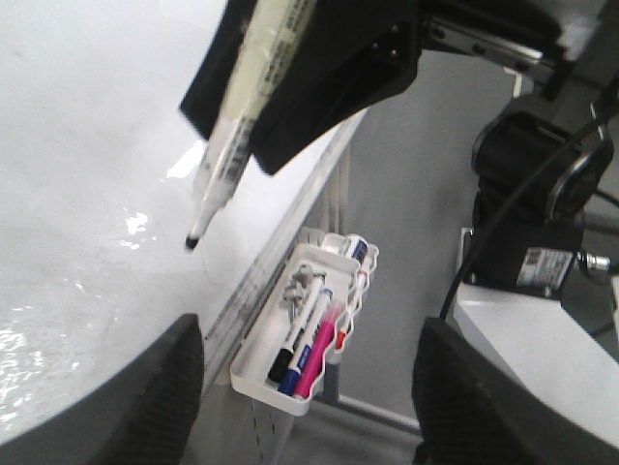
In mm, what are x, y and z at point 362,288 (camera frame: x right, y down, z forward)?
(70, 102, 645)

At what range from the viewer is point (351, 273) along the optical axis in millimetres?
600

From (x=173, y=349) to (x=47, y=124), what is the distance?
25.8 cm

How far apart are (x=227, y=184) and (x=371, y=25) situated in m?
0.066

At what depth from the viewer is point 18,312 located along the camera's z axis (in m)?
0.250

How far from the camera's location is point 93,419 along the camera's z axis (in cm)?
6.9

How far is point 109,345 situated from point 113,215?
0.264ft

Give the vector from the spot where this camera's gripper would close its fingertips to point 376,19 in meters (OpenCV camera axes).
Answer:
(0.020, -0.091, 0.027)

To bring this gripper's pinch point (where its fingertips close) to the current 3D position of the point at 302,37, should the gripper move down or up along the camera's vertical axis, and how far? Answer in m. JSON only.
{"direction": "up", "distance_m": 0.085}

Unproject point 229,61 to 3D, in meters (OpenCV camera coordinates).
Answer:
(-0.025, -0.047, 0.148)

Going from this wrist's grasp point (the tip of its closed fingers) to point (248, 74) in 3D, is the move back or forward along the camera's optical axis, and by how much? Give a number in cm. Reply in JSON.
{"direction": "forward", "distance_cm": 2.5}

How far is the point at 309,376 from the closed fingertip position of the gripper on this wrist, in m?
0.386

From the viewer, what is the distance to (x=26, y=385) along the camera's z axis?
241mm

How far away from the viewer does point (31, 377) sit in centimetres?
24.4

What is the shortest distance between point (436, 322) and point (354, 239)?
0.595 m

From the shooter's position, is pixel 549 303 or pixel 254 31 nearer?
pixel 254 31

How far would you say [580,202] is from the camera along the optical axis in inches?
16.48

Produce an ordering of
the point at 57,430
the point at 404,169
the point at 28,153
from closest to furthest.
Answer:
the point at 57,430 → the point at 28,153 → the point at 404,169

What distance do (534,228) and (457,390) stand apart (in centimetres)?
39.1

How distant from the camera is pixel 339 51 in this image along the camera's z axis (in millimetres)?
144

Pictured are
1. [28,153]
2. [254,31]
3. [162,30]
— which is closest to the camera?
[254,31]

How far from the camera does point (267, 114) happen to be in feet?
0.477

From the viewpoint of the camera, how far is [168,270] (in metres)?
0.320

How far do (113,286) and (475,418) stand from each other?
0.257 m

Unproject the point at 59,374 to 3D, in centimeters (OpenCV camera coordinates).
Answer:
(-13.2, 8.5, 25.3)

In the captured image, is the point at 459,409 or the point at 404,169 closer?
the point at 459,409

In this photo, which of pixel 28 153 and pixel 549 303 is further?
pixel 549 303
